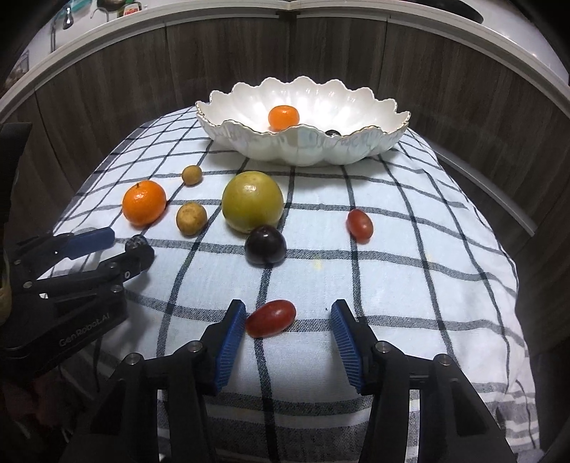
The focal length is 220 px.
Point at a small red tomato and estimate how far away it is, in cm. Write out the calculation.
Position in the image: (274, 315)
Edges: (262, 305), (279, 332)
Apparent span = sqrt((279 - 262)^2 + (332 - 305)^2) = 32 px
Physical span: about 1.8 cm
Distance from the camera = focal length * physical span / apparent span = 220 * 1.8 / 32 = 12.4 cm
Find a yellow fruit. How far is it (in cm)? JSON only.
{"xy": [252, 198], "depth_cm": 14.9}
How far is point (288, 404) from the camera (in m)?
0.097
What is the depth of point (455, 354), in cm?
10.2
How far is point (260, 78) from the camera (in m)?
0.617
